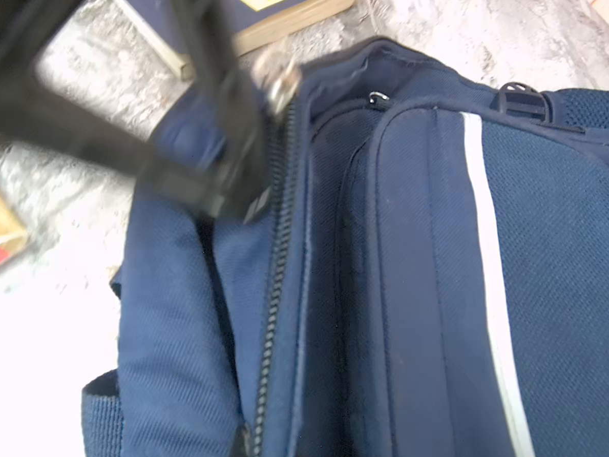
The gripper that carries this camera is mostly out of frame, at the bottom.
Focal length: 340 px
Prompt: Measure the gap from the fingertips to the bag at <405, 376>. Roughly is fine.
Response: 0.05 metres

